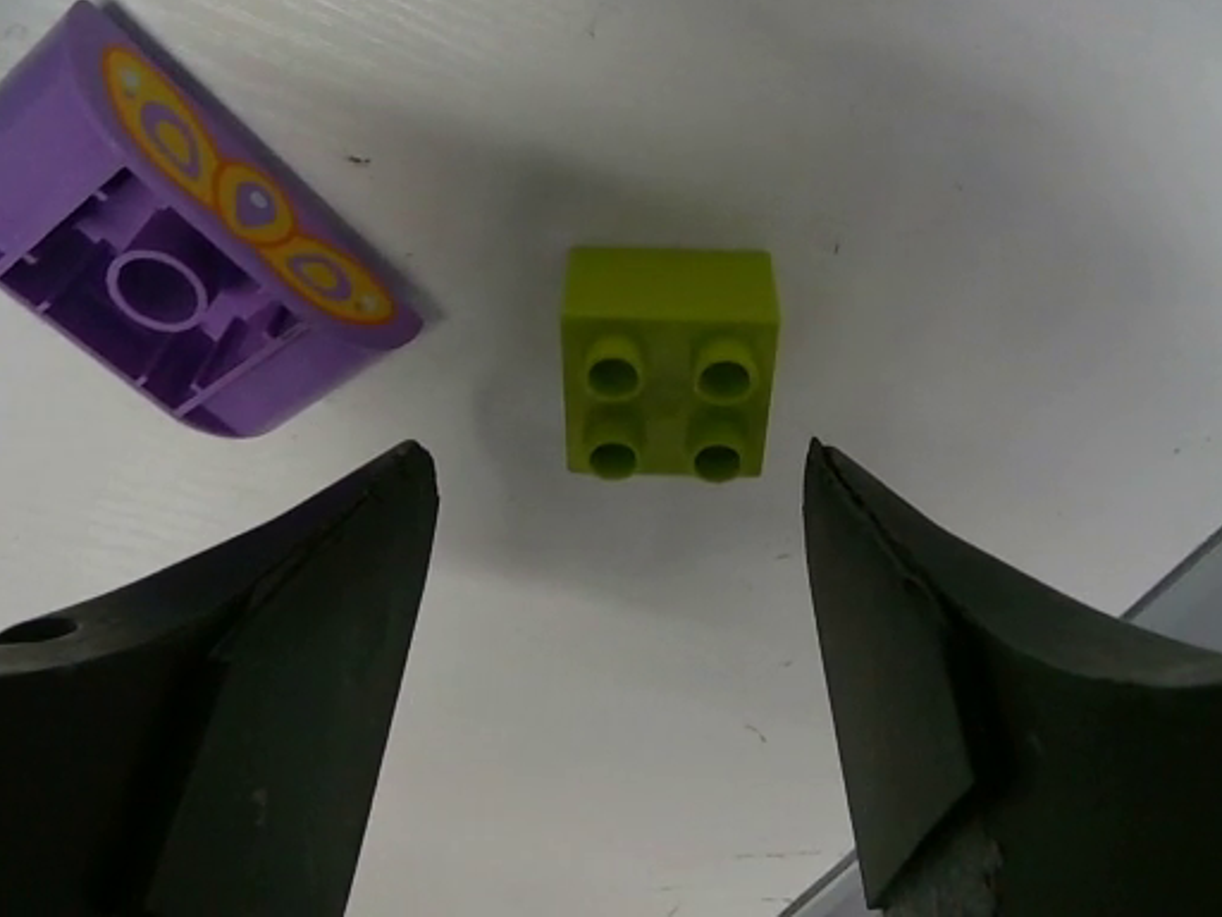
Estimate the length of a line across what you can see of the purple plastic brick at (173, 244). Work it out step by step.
Actual size ≈ 3.8 cm
Edge pixels: (78, 343), (263, 151)
Apparent size = √((263 - 78)² + (343 - 151)²) = 267 px
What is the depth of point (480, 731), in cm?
23.4
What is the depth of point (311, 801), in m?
0.097
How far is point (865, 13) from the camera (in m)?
0.126
